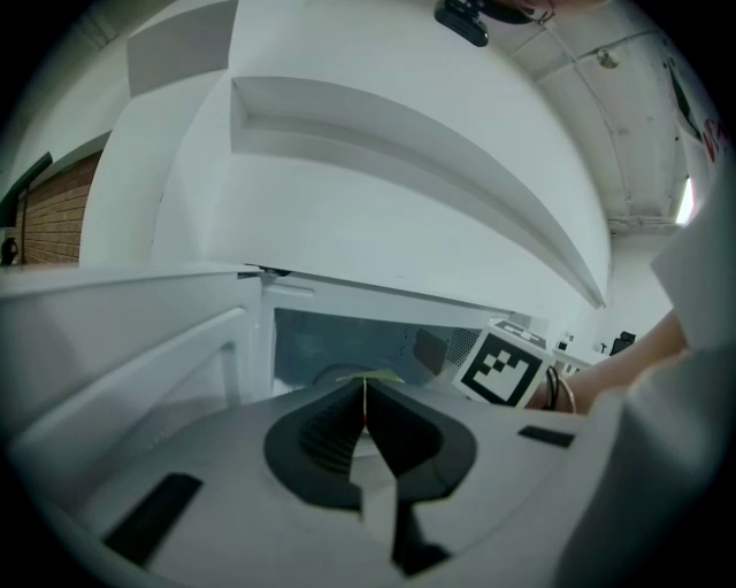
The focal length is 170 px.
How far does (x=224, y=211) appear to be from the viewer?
1.222ft

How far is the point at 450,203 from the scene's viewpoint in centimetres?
55.0

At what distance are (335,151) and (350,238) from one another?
0.279 m

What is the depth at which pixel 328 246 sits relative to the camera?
46.8cm

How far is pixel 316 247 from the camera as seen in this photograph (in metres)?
0.460

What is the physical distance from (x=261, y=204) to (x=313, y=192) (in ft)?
0.485

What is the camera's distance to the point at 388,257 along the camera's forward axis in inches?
20.39

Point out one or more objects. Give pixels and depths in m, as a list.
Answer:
- open microwave [346, 346]: 0.432 m

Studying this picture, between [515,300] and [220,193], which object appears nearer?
[220,193]

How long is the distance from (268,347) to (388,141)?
2.156 ft

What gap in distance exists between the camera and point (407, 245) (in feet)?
1.736

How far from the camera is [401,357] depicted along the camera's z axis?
1.457 ft

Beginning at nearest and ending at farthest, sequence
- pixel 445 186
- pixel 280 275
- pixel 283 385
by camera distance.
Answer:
pixel 280 275 < pixel 283 385 < pixel 445 186

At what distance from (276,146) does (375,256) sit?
0.451 m

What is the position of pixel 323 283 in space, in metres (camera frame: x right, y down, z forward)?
(-0.038, -0.010, 0.148)

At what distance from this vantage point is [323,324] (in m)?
0.420

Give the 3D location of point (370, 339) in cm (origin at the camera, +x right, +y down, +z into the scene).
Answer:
(0.9, 12.0, 45.5)

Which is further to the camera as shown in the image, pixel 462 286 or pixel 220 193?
pixel 462 286
